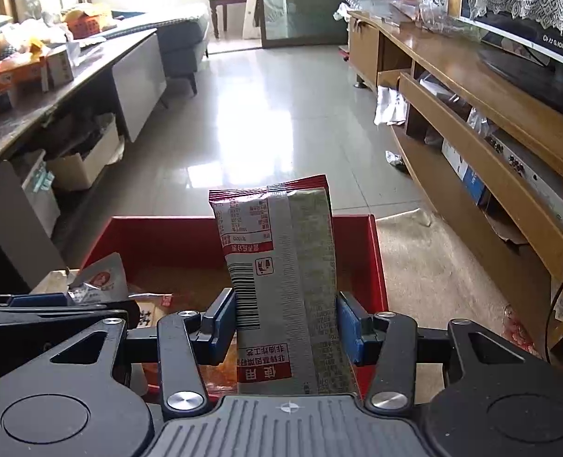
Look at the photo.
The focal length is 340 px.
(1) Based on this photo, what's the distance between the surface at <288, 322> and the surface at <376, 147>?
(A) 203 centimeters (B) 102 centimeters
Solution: (B) 102 centimeters
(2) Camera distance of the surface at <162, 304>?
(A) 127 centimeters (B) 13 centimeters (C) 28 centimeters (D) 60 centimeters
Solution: (C) 28 centimeters
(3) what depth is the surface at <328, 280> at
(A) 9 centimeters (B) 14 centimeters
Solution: (B) 14 centimeters
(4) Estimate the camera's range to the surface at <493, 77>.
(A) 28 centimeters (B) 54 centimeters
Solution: (B) 54 centimeters
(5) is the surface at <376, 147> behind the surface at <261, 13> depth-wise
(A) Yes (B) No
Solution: (B) No
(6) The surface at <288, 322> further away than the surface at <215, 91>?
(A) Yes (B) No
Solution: (B) No
